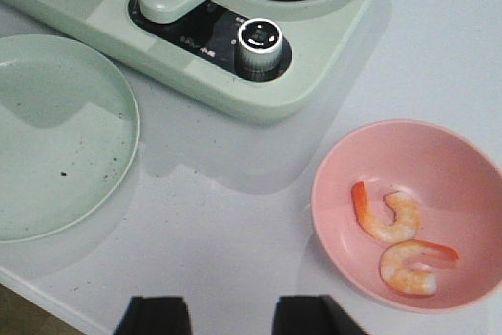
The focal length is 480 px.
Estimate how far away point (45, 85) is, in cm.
41.1
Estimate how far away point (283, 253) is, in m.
0.364
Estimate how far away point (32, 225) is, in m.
0.361
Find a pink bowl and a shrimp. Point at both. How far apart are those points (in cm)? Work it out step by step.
Pink bowl: at (470, 213), depth ≈ 34.8 cm
Shrimp: at (410, 281), depth ≈ 33.6 cm
Gap in the image plane ≈ 6.6 cm
Depth gap = 34.8 − 33.6 = 1.2 cm
Straight-line distance = √(gap in the image plane² + depth gap²) = √(6.6² + 1.2²) = 6.7 cm
